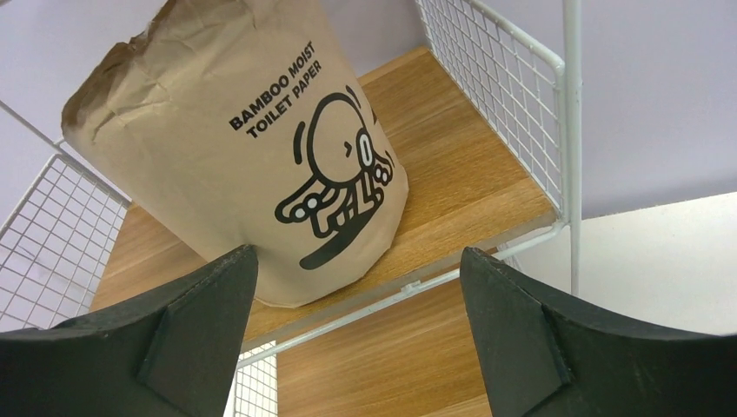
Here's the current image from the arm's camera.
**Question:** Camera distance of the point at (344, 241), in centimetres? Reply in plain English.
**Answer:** The estimated depth of the point at (344, 241) from the camera is 16.5 cm.

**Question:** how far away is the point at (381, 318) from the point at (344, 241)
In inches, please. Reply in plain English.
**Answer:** The point at (344, 241) and the point at (381, 318) are 11.4 in apart.

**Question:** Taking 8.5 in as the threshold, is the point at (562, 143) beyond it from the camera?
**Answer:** No.

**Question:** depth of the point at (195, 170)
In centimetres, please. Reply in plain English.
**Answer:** The point at (195, 170) has a depth from the camera of 12.7 cm.

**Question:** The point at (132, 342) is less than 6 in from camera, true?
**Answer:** Yes.

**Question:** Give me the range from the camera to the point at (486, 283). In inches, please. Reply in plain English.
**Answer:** The distance from the camera to the point at (486, 283) is 4.8 in.

